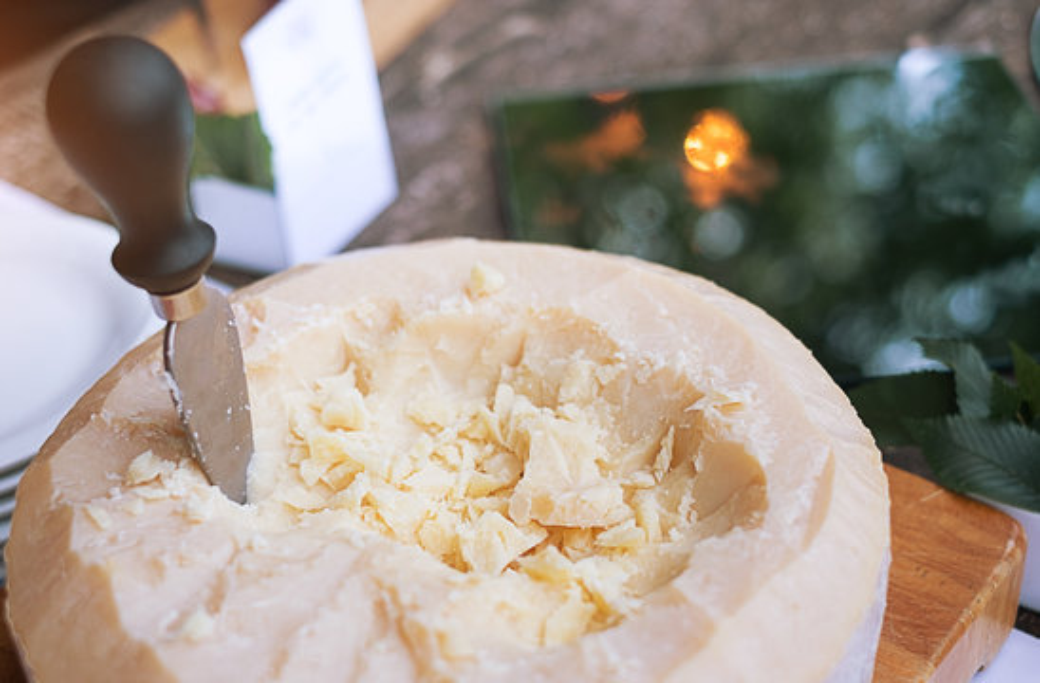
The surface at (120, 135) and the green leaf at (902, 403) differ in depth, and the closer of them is the surface at (120, 135).
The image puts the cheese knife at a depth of 64.7 centimeters.
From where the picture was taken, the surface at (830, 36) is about 130.4 centimeters away.
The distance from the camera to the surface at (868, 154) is 115.2 centimeters.
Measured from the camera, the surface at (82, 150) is 62.2 centimeters away.
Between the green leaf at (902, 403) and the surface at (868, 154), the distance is 32.1 centimeters.
